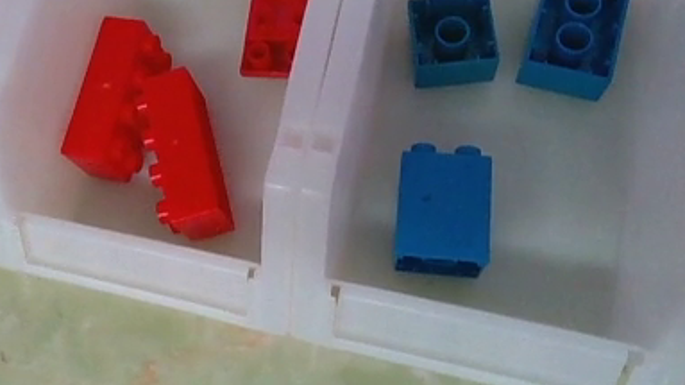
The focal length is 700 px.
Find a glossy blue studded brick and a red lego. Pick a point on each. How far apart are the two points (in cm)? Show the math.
Glossy blue studded brick: at (453, 27), depth ~ 28.0 cm
Red lego: at (186, 176), depth ~ 26.9 cm
Offset across the image ~ 12.2 cm
Depth offset = 28.0 - 26.9 = 1.1 cm
Distance = sqrt(offset across the image**2 + depth offset**2) = sqrt(12.2**2 + 1.1**2) = 12.2 cm
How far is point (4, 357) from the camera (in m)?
0.296
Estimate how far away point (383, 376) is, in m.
0.263
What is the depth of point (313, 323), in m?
0.236
